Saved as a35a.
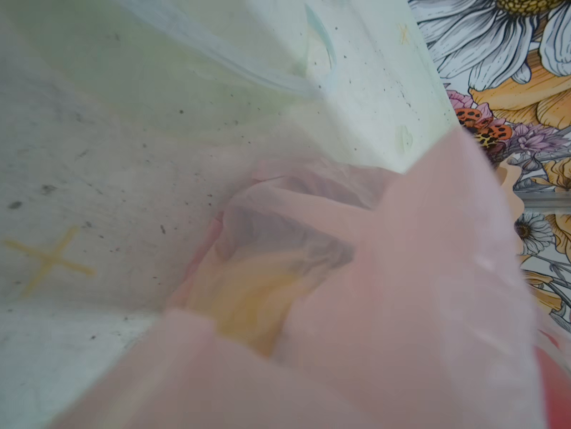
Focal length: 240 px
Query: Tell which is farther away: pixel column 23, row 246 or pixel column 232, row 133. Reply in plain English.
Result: That's pixel column 232, row 133.
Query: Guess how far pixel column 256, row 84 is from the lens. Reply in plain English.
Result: I'd say 180 millimetres.
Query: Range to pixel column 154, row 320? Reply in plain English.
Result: Somewhere near 140 millimetres.
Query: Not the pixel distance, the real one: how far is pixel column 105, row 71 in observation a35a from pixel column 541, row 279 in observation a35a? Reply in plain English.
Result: It's about 900 millimetres.
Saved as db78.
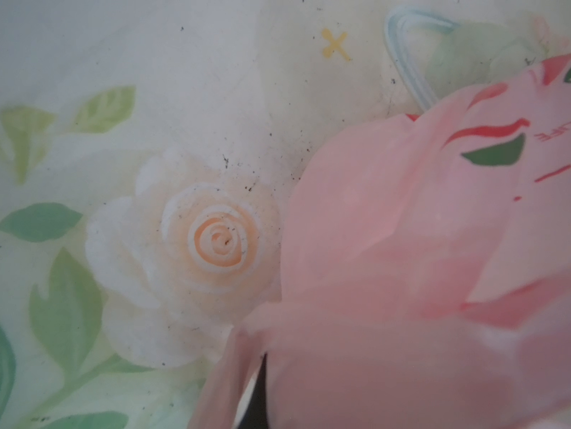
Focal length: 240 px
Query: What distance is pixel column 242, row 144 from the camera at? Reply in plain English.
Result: I'd say 132 millimetres.
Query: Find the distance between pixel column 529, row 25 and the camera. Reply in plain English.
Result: Approximately 215 millimetres.
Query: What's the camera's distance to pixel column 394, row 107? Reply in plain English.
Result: About 164 millimetres from the camera.
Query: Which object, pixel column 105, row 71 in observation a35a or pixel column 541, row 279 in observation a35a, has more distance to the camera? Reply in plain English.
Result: Pixel column 541, row 279 in observation a35a, it's more distant.
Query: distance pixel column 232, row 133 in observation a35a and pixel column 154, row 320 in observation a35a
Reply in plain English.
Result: Looks like 117 millimetres.
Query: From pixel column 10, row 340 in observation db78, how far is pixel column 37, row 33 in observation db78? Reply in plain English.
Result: I'd say 126 millimetres.
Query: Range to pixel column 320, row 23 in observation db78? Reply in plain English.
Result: It's 151 millimetres away.
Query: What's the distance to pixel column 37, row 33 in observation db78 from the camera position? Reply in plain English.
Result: Close to 108 millimetres.
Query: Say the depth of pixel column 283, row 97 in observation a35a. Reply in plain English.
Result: I'd estimate 196 millimetres.
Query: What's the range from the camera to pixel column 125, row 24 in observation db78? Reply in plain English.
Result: 119 millimetres or so.
